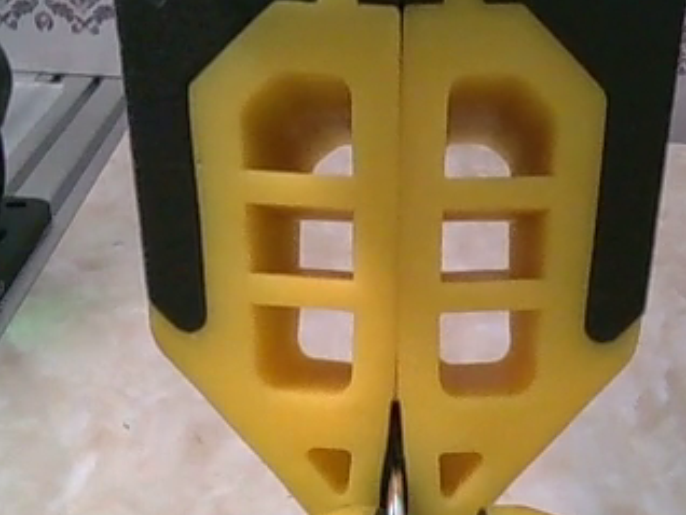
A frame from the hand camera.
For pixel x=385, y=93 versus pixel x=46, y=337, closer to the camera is pixel x=385, y=93.
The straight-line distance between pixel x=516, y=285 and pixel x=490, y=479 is 0.02 meters.
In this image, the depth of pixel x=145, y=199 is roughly 0.09 meters.
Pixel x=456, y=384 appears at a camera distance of 0.09 meters.
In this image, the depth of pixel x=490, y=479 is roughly 0.09 meters.
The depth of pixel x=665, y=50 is 0.08 meters.
